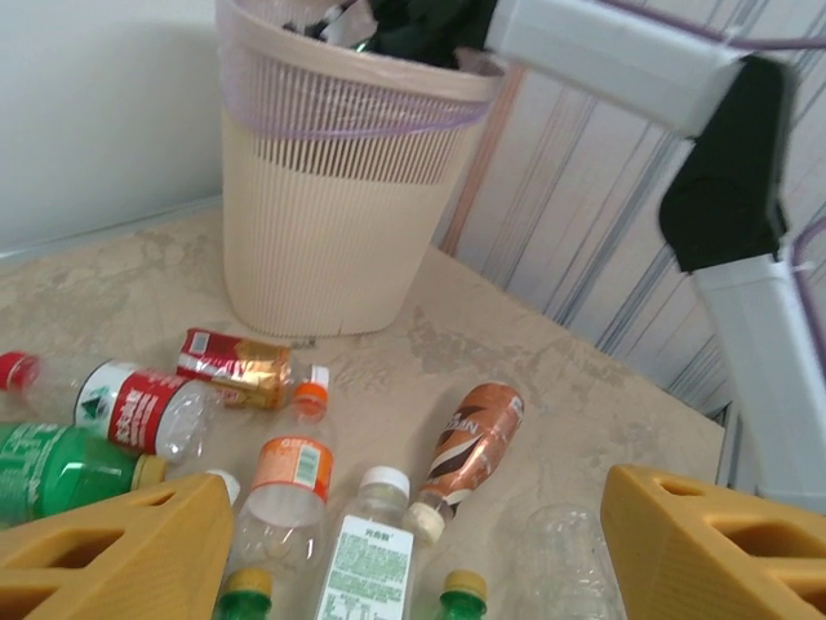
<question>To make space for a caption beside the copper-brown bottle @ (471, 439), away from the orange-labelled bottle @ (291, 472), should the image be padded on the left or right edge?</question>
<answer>right</answer>
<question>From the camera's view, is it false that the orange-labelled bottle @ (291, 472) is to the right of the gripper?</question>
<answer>yes</answer>
